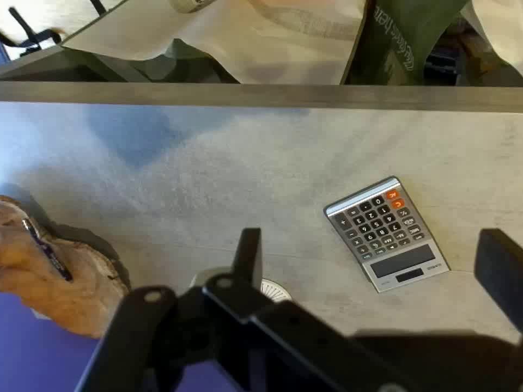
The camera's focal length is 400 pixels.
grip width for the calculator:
101 millimetres
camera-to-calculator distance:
494 millimetres
